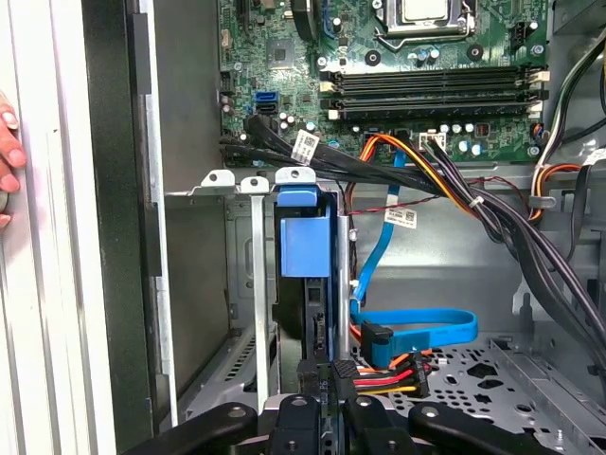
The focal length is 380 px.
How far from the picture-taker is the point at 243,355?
0.270 m

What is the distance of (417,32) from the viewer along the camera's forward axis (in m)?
0.278

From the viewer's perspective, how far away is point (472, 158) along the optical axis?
0.932 ft

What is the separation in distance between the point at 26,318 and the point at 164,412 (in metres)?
0.286

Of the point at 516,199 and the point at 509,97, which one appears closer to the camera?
the point at 509,97

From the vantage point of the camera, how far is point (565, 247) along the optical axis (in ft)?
0.748

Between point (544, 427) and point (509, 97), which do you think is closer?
point (544, 427)

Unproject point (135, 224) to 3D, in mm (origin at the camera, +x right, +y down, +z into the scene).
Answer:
(-68, -4, 154)

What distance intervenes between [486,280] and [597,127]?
0.139 meters

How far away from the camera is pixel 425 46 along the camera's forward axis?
0.281m

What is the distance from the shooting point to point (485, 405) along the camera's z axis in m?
0.226

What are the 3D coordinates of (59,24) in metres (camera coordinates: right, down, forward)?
(-0.217, -0.187, 0.333)

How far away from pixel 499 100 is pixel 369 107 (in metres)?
0.094

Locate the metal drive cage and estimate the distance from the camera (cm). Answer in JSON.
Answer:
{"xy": [258, 284], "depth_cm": 17.2}

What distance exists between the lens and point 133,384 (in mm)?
162

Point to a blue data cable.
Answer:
(417, 327)

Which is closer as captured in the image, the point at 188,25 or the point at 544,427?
the point at 544,427

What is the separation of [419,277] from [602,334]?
0.144 m

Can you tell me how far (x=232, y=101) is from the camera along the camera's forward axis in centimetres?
30.0

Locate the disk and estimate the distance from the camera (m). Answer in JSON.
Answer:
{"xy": [305, 237], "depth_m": 0.164}
